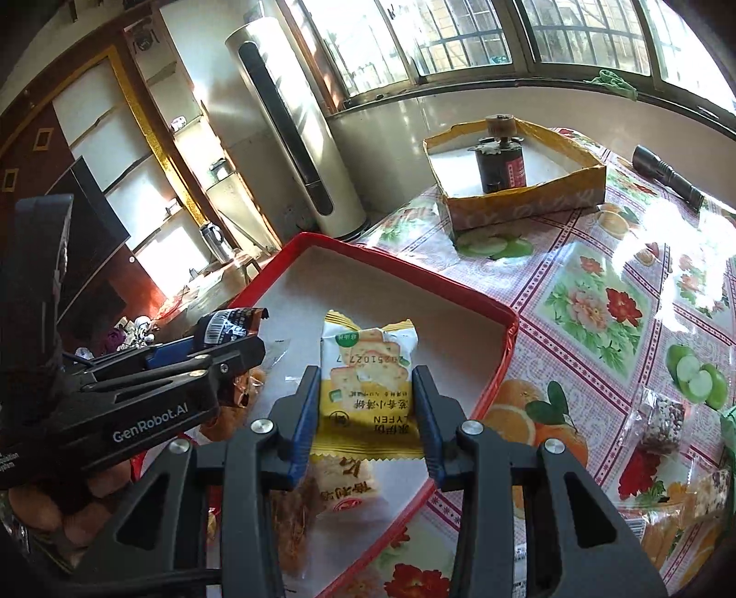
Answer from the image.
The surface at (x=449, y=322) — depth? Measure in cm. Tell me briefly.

From where the picture was taken, the surface at (x=449, y=322) is about 17.6 cm away.

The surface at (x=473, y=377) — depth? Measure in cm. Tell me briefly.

From where the picture was taken, the surface at (x=473, y=377) is about 15.2 cm away.

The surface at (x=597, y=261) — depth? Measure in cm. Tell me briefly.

From where the picture was taken, the surface at (x=597, y=261) is about 18.1 cm away.

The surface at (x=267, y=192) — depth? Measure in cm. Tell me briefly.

From where the picture was taken, the surface at (x=267, y=192) is about 180.8 cm away.

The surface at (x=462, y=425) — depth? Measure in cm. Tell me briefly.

From where the picture was taken, the surface at (x=462, y=425) is about 7.5 cm away.

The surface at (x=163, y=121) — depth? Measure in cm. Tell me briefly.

From where the picture was taken, the surface at (x=163, y=121) is about 114.4 cm away.

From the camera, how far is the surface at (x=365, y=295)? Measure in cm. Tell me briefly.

The range from the camera to the surface at (x=365, y=295) is 21.2 cm.

